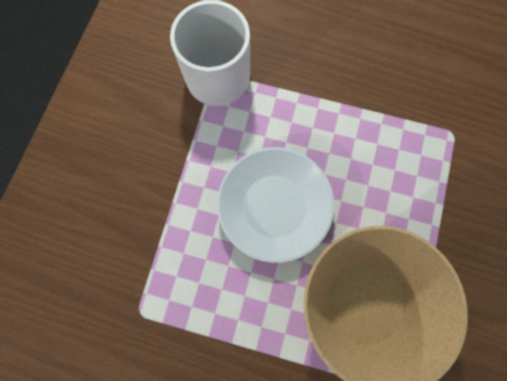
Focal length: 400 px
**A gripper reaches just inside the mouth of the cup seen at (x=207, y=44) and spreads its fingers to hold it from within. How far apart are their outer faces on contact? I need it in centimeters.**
8.3

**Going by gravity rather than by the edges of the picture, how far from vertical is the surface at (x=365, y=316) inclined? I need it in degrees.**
90

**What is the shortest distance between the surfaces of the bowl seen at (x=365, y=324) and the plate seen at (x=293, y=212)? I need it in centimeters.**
2.5

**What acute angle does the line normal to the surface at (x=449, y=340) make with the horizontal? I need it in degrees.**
19

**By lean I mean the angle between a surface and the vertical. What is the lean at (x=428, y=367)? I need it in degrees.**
20

